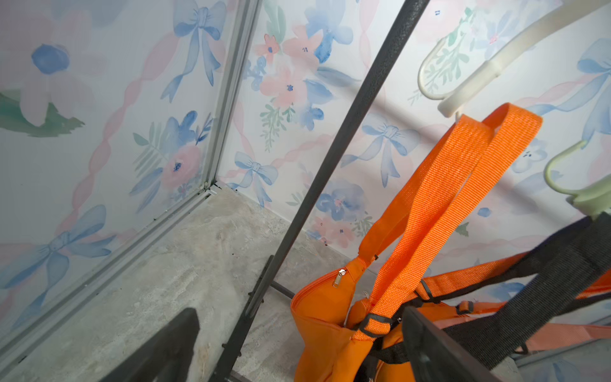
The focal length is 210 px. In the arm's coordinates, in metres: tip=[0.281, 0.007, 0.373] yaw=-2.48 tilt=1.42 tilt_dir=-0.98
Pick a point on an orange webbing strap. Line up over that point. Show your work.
Orange webbing strap: pixel (518, 123)
Where the gripper would land: below the picture
Error right in the picture ~ 0.136 m
Error up in the picture ~ 0.120 m
Picture right, in the arm's axes = (cos(yaw), sin(yaw)) = (cos(-2.48), sin(-2.48)) = (-0.789, -0.614)
Picture up, in the arm's axes = (-sin(yaw), cos(yaw)) = (0.614, -0.789)
Move = error right * picture right + error up * picture up = 0.136 * (-0.789, -0.614) + 0.120 * (0.614, -0.789) = (-0.034, -0.178) m
Target = tip + move = (0.281, 0.007) + (-0.034, -0.178) = (0.247, -0.171) m
Length of the move = sqrt((-0.034)**2 + (-0.178)**2) = 0.181 m
Lined up to begin with (within 0.02 m)? 0.181 >= 0.02, so no
